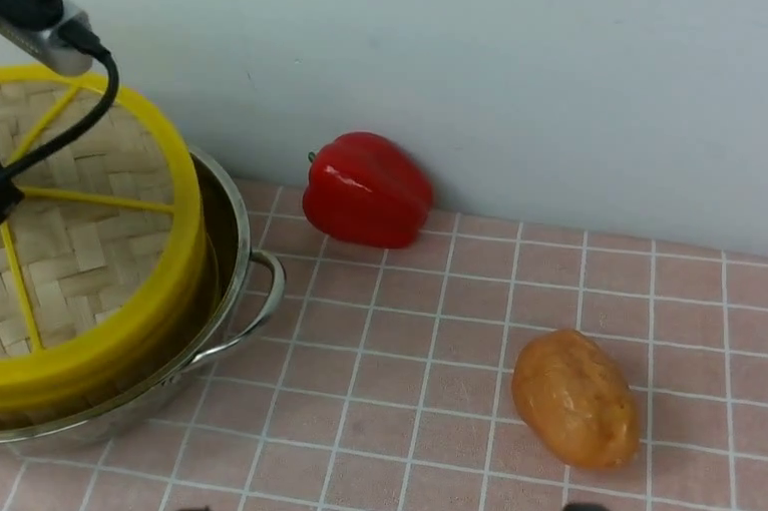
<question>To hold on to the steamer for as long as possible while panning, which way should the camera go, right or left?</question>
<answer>Left.</answer>
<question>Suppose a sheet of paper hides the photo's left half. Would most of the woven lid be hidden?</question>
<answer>Yes.</answer>
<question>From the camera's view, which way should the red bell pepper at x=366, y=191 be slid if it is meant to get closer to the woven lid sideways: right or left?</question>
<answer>Left.</answer>
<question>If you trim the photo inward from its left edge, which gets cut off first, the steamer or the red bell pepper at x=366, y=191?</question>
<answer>The steamer.</answer>
